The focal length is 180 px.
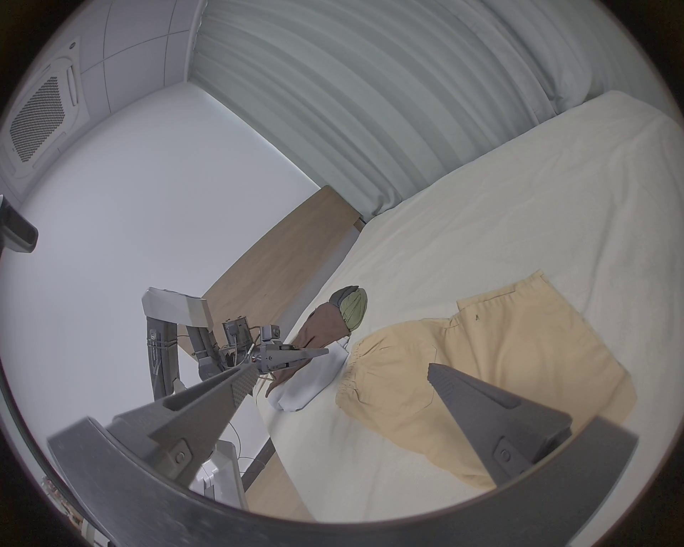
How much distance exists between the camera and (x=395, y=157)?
1062 mm

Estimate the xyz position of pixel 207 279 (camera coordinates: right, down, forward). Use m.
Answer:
(-0.761, 0.028, 0.905)

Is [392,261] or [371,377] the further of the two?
[392,261]

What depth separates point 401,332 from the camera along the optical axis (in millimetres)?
356

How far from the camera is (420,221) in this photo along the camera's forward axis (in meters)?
0.764

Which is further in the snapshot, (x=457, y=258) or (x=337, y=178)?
(x=337, y=178)

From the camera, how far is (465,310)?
252 millimetres

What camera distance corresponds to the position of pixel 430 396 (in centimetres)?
21.7

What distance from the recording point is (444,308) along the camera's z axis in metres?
0.353

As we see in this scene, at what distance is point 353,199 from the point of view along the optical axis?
4.575ft

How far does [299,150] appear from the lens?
1.251 meters

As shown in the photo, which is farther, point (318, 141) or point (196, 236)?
point (318, 141)

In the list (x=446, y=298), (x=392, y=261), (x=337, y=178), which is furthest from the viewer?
(x=337, y=178)

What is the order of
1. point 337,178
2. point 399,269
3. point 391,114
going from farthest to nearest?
point 337,178 > point 391,114 > point 399,269

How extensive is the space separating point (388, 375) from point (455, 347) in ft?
0.415

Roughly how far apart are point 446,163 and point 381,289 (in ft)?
3.051

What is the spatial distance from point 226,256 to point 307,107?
114.1 centimetres

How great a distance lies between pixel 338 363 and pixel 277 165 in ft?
4.918

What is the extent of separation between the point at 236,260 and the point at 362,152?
1075mm

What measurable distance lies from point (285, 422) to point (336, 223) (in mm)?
1265

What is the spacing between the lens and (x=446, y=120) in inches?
28.80

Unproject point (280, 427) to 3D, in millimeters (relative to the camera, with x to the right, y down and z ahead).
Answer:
(-182, 453, 434)

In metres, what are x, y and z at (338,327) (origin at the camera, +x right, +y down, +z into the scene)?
(-0.009, 0.172, 0.578)
